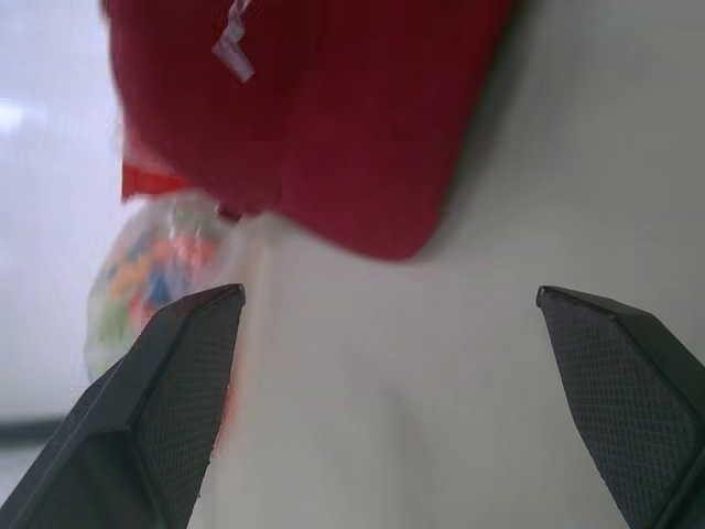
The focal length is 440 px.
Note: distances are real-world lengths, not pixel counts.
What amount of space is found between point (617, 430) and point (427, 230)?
0.133 metres

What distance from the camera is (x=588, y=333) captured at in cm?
8.4

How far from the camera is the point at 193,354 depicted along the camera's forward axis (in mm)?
72

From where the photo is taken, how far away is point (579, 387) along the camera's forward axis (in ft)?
0.286

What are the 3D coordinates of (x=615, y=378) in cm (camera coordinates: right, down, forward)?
(4.6, 2.0, 7.5)

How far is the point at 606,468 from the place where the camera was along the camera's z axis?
0.078 metres

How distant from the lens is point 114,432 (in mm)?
56

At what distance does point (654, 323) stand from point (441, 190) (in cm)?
12.4

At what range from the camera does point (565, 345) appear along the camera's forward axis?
0.094 m

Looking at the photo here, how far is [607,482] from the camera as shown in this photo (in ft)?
0.254

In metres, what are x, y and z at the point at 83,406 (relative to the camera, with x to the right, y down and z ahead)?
(-0.038, 0.020, 0.061)

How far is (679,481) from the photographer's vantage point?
0.201 ft

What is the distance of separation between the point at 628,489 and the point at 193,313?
80mm

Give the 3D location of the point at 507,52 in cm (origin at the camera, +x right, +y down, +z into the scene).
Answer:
(6.4, -8.9, 17.7)

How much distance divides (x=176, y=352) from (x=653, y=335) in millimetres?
78

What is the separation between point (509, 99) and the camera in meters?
0.174

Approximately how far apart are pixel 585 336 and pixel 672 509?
31 millimetres
